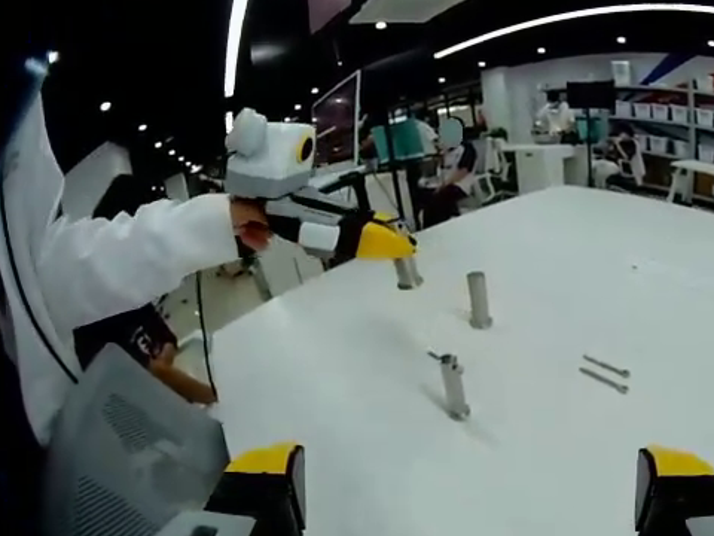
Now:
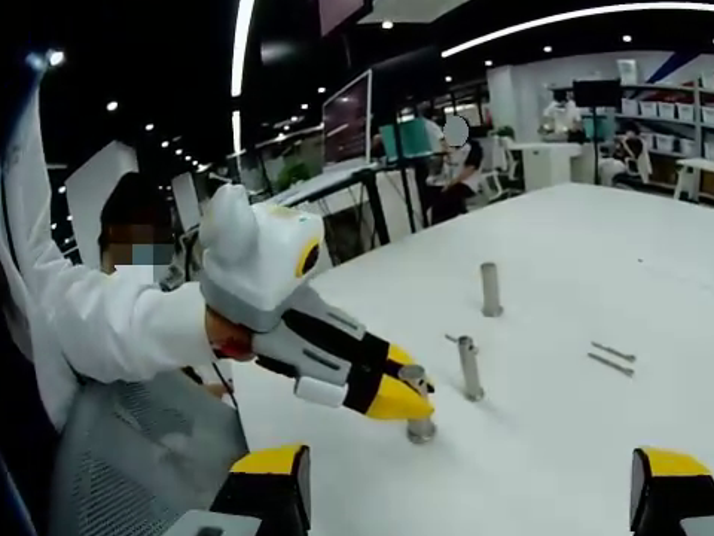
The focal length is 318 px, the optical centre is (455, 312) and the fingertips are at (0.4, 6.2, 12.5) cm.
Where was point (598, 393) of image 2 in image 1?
[590, 410]
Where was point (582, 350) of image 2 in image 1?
[573, 364]
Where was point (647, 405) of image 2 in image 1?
[642, 419]
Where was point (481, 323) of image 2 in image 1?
[468, 336]
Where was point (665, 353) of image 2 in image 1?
[659, 365]
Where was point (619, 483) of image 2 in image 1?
[616, 497]
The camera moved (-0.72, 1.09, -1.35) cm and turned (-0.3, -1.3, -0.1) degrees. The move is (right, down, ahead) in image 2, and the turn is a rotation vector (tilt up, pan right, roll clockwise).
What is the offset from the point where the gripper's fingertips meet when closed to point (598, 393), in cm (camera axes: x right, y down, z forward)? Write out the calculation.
Match in image 1: (590, 410)
Lens distortion: too large to triangulate
Estimated depth ≈ 25.5 cm
Right of the camera ≈ 12.7 cm
Down from the camera ≈ 7.1 cm
From the fingertips = (right, down, depth) - fingertips = (12.7, 7.1, 25.5) - (0.4, 6.2, 12.5) = (12.3, 0.9, 13.0) cm
Is that point where the fingertips would close? no
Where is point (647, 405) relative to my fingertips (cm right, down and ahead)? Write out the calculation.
Match in image 1: (642, 419)
Lens distortion: too large to triangulate
Estimated depth ≈ 22.9 cm
Right of the camera ≈ 16.6 cm
Down from the camera ≈ 8.0 cm
From the fingertips = (right, down, depth) - fingertips = (16.6, 8.0, 22.9) - (0.4, 6.2, 12.5) = (16.2, 1.8, 10.4) cm
Is that point where the fingertips would close? no
